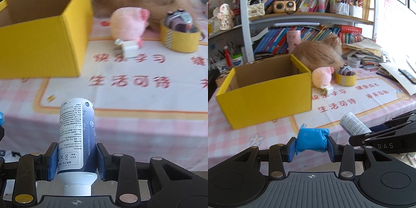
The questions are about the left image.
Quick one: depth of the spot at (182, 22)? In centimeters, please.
29.6 centimeters.
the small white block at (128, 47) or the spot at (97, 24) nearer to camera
The small white block at (128, 47).
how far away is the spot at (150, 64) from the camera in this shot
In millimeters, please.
312 millimeters.
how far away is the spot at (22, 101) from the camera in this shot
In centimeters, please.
28.0 centimeters.
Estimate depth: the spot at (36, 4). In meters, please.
0.383 meters.
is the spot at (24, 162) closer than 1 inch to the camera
No.
